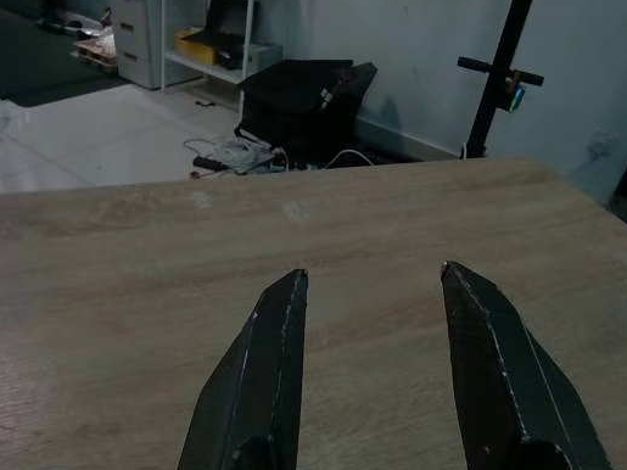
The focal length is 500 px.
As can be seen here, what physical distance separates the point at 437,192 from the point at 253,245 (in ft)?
0.67

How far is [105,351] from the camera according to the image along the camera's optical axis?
289 millimetres

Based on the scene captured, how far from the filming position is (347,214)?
1.414ft

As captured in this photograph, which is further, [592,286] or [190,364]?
[592,286]

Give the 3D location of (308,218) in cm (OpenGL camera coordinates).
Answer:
(-0.4, 1.4, -41.8)

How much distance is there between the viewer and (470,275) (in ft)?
0.32

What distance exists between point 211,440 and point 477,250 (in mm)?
379

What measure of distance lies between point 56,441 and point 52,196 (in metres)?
0.22

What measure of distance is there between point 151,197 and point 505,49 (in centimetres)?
121.2

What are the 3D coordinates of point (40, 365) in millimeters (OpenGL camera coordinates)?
(-147, -70, -276)

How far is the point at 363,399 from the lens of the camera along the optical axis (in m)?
0.28

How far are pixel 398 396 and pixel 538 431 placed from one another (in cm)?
23.2

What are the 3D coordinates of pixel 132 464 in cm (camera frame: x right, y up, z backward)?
(-8.5, -10.7, -23.9)

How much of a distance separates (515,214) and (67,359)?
0.39 meters

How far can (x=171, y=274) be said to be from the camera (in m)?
0.34

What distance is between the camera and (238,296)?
33.6 cm

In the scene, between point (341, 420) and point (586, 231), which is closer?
point (341, 420)

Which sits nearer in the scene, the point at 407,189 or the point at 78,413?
the point at 78,413

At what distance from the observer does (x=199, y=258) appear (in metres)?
0.36

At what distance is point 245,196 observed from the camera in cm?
43.2

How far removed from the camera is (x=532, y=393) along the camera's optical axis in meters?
0.07
